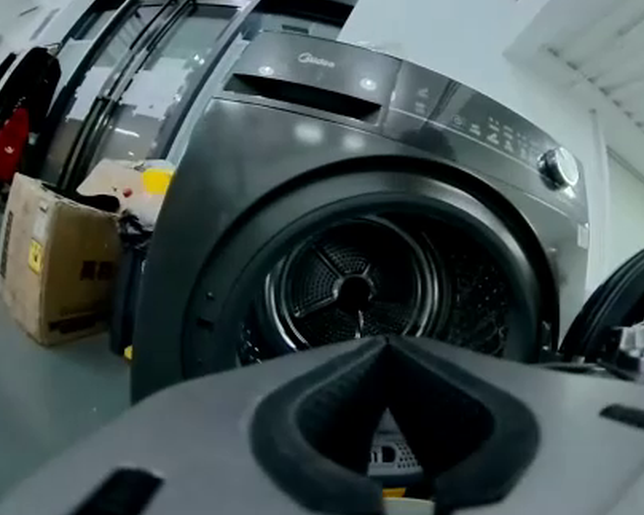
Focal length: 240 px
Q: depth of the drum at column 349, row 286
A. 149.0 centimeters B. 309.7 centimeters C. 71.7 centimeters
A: C.
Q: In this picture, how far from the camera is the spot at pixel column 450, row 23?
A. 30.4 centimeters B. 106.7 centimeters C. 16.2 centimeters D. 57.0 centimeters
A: B.
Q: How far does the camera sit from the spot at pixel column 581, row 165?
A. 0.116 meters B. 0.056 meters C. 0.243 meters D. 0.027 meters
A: C.
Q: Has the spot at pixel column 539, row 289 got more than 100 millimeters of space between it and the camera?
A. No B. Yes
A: B.
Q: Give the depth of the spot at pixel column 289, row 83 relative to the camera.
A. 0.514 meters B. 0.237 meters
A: B.
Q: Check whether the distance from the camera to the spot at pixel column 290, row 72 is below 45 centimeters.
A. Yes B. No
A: A.
